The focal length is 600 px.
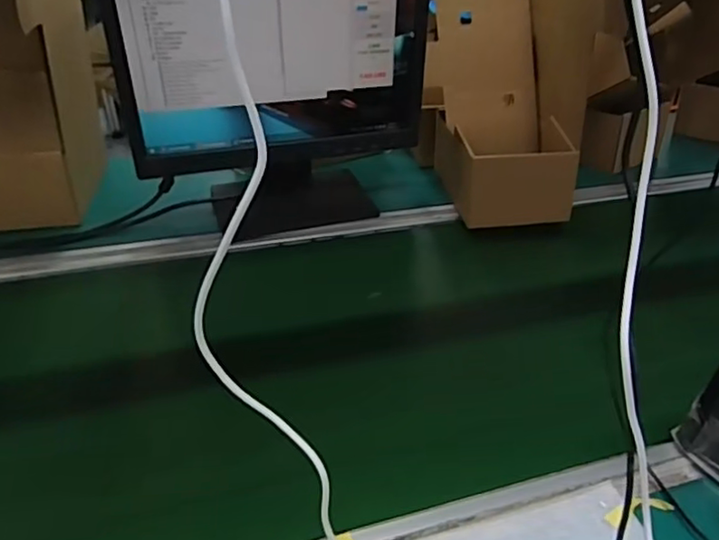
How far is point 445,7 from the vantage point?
0.803 metres

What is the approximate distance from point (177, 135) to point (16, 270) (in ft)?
0.761

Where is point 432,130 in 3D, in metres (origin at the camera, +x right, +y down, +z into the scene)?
(0.112, -0.212, 0.904)

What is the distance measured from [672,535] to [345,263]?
1.902ft

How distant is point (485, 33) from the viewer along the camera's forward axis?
811 mm

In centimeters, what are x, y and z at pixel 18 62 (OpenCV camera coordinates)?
(-35.8, -22.0, 68.0)

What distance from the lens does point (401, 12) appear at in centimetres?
73.7

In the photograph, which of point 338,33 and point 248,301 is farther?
point 248,301

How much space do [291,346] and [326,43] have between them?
1.355 ft

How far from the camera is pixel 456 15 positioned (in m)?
0.806

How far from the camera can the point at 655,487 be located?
0.437 meters

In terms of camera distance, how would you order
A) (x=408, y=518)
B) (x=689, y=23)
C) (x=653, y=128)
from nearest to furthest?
(x=653, y=128) → (x=408, y=518) → (x=689, y=23)

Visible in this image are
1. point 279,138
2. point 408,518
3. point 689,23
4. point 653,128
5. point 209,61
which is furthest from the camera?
point 689,23

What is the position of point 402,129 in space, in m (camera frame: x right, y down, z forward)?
(0.060, -0.193, 0.819)

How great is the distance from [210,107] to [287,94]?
9.2cm

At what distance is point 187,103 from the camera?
0.730 meters

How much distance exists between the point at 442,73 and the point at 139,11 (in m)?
0.389

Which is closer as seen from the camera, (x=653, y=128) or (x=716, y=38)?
(x=653, y=128)

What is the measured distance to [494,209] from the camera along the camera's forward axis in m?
0.750

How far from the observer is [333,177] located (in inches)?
34.31

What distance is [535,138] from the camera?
0.851m

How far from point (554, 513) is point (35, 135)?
67.8cm

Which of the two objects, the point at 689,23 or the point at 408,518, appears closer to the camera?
the point at 408,518
